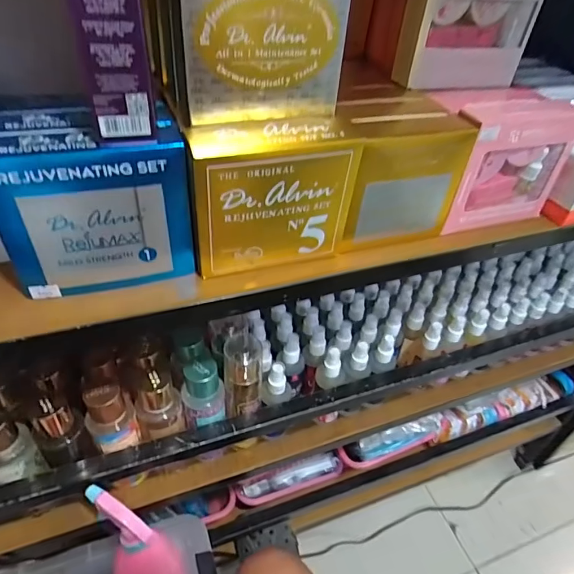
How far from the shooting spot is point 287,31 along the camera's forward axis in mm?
312

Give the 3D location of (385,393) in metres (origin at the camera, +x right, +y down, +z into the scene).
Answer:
(0.154, 0.167, 0.678)

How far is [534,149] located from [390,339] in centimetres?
28.8

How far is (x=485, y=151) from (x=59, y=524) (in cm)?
65.2

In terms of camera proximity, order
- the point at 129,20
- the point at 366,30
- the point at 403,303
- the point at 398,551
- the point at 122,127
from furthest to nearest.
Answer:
the point at 398,551
the point at 403,303
the point at 366,30
the point at 122,127
the point at 129,20

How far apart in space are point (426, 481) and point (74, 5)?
47.79 inches

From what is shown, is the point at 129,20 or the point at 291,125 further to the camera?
the point at 291,125

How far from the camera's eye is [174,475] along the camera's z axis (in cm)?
59.7

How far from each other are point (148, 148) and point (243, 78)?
8.5cm

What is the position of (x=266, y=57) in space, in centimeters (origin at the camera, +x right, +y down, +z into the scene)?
(-1.5, -16.3, 31.8)

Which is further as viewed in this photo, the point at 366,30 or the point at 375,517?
the point at 375,517

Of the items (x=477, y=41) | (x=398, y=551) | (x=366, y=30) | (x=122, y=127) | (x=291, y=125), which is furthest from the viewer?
(x=398, y=551)

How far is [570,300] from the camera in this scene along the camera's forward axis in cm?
73.0

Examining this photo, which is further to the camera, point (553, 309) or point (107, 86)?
point (553, 309)

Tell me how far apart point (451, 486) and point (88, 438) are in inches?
38.37

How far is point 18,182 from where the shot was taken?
295 mm

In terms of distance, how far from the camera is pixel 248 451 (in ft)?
2.041

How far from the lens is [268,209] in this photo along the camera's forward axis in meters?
0.357

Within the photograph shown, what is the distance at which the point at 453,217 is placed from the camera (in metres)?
0.457

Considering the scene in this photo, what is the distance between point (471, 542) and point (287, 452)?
2.463 feet

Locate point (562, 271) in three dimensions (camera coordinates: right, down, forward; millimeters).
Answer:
(509, -28, 801)

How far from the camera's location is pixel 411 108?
439 mm

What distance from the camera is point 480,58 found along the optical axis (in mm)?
466
